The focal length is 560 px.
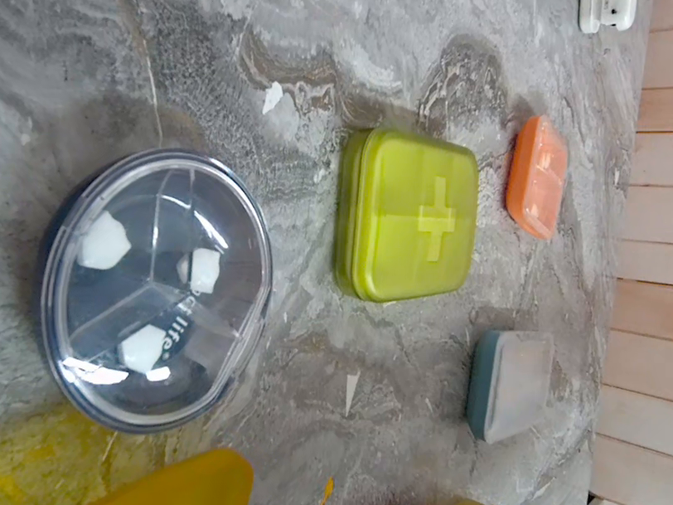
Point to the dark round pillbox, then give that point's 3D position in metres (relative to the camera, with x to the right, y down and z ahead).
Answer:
(156, 290), at (-0.052, 0.010, 0.160)

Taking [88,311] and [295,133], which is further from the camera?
[295,133]

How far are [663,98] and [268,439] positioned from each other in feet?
2.438

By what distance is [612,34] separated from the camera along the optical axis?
55.2cm

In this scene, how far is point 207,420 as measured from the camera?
0.196m

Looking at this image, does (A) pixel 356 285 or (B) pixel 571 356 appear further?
(B) pixel 571 356

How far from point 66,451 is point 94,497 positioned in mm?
18

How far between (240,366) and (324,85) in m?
0.109

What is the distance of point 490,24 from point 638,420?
2.049ft

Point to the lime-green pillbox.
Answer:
(406, 213)

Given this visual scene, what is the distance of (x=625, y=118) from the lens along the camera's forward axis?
0.631 metres

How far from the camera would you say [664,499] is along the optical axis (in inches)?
29.27

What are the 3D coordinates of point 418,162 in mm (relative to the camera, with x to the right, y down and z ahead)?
(35, -37, 242)

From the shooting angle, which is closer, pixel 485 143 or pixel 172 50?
pixel 172 50

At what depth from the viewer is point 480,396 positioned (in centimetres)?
35.7

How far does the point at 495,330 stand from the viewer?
39.5 cm

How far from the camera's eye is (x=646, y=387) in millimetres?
755

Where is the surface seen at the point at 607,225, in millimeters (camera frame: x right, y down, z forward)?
(293, -29, 617)

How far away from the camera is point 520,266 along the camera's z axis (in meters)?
0.422
